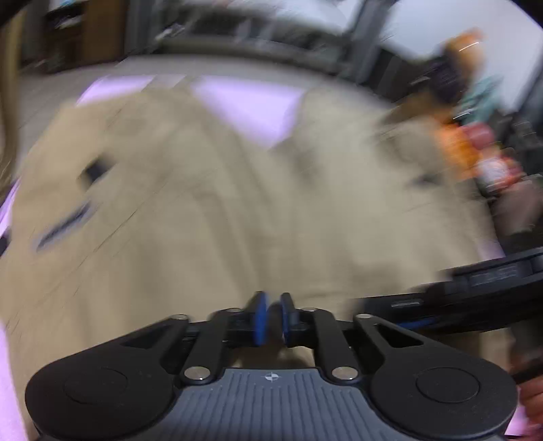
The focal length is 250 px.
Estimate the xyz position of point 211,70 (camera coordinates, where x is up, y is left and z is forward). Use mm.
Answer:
(1192, 436, 1460)

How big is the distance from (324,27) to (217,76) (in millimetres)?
1086

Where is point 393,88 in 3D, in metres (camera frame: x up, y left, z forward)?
(1.338, -1.064, 1.755)

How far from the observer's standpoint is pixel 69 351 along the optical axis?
121 millimetres

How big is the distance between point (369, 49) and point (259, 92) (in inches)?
82.65

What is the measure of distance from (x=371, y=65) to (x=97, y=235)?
2.50 m

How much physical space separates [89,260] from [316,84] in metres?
2.07

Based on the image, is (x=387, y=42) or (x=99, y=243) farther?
(x=387, y=42)

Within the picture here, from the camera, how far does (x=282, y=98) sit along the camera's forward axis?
0.39 m

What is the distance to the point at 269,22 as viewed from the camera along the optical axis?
145.2 centimetres

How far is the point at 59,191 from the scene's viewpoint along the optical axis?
18.0cm

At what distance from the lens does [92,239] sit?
6.58 inches

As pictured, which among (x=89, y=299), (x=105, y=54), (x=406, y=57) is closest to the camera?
(x=89, y=299)

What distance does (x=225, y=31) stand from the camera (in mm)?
1518

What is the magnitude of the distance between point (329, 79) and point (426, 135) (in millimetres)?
2091

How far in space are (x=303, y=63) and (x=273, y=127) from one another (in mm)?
2146

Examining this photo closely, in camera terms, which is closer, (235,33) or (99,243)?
(99,243)

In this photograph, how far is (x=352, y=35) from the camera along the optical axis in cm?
164.9

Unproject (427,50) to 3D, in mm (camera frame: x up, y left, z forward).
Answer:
(1906, -1559, 1638)

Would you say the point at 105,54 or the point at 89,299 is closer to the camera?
the point at 89,299

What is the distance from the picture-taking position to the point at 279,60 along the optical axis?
6.050 ft

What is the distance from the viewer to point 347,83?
6.479 feet

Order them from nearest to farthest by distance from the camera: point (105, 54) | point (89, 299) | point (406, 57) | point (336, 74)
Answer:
point (89, 299), point (105, 54), point (406, 57), point (336, 74)
